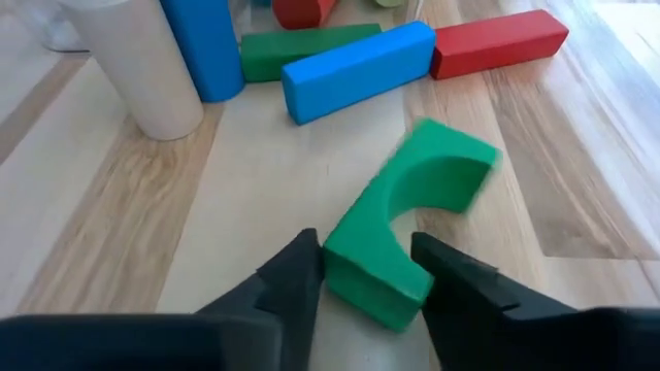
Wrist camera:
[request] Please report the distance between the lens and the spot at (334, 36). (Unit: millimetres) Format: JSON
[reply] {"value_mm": 172}
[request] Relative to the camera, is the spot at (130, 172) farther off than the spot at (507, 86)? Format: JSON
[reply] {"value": false}
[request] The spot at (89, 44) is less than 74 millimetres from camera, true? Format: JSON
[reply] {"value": false}
